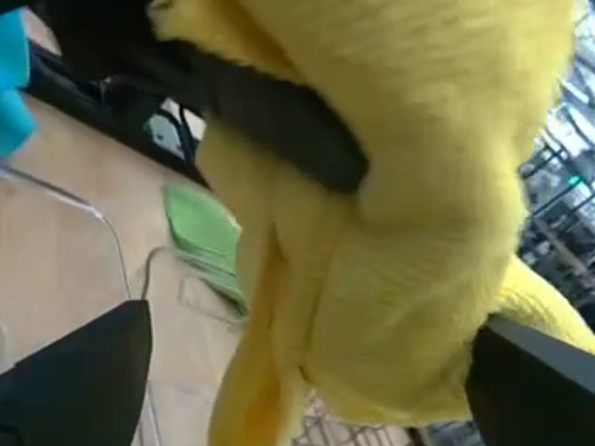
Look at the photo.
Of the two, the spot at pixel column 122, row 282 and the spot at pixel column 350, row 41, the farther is the spot at pixel column 122, row 282.
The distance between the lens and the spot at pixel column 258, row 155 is 3.5 in.
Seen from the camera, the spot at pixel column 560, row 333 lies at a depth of 4.0 in.
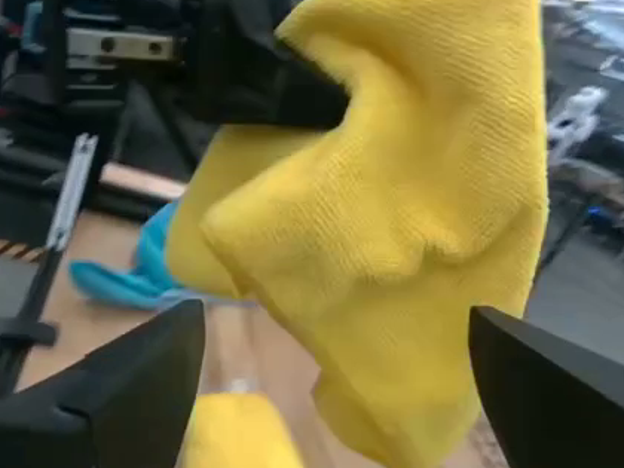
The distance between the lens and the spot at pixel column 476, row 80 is 6.1 in.
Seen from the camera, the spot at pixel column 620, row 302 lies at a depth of 165.6 in.
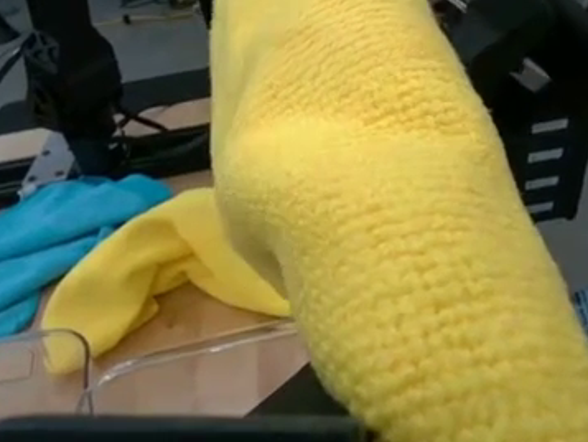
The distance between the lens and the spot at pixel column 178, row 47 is 125.6 in.
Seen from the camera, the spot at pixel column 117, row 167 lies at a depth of 24.9 in.
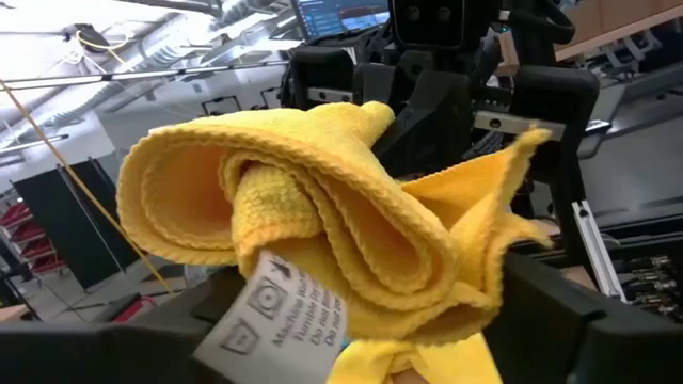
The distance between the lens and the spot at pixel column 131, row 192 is 3.6 in.
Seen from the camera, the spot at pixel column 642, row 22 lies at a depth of 65.7 in.
